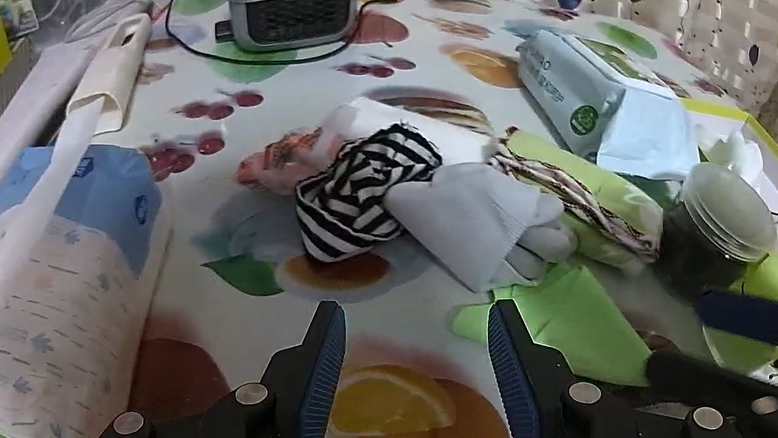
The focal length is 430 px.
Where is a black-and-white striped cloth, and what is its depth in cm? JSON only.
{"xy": [344, 217], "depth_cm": 20.9}
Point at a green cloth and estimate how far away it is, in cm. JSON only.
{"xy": [570, 314], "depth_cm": 19.1}
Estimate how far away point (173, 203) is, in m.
0.227
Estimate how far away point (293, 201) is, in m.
0.240
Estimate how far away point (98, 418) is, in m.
0.113
